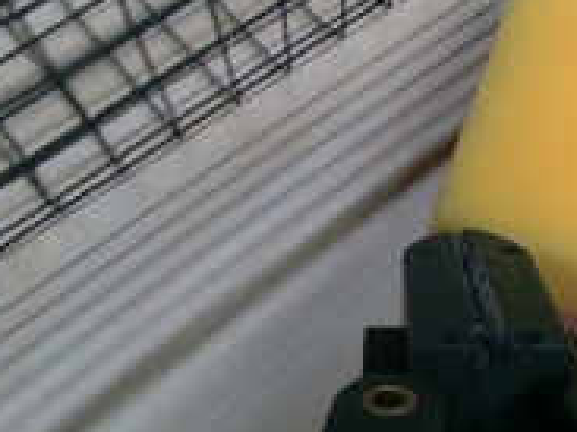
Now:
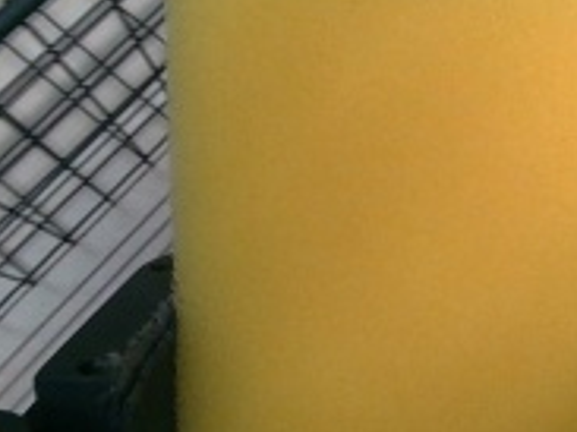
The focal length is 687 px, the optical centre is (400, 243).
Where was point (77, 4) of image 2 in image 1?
out of view
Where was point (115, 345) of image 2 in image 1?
on the gripper
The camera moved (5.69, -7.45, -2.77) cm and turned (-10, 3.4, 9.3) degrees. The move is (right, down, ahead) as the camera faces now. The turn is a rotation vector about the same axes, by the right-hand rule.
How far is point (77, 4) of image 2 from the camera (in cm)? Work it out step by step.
Same point in image 1: out of view, so can't triangulate
Depth by eye ~ 18.0 cm
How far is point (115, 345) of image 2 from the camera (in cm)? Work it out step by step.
Same point in image 1: it moves with the camera, so can't triangulate
Depth by eye ~ 7.0 cm
